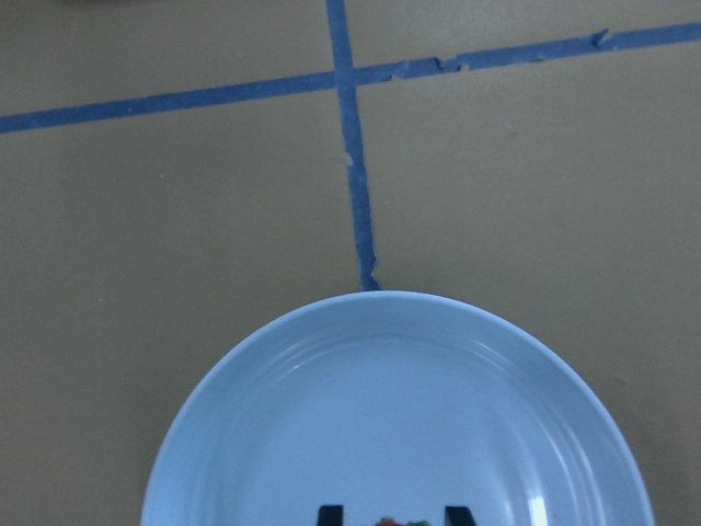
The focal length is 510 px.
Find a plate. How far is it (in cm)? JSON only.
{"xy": [405, 406], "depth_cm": 22.9}
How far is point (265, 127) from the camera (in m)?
0.26
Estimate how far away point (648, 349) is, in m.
0.23
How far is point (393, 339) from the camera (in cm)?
23.0
